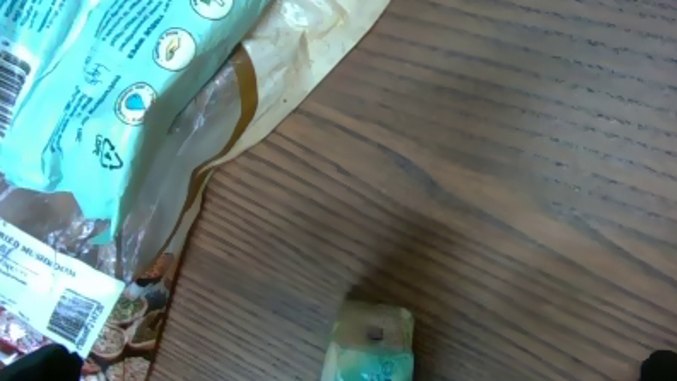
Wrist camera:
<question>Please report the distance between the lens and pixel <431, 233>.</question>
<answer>203 mm</answer>
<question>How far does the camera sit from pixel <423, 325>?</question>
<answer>205 mm</answer>
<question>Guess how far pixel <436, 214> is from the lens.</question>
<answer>202 mm</answer>
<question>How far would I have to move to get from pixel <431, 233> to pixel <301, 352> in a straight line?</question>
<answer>70 mm</answer>
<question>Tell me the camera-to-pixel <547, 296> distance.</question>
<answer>194 mm</answer>
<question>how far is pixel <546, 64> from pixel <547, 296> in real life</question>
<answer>82 mm</answer>
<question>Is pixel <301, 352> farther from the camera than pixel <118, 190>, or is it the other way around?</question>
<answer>pixel <301, 352></answer>
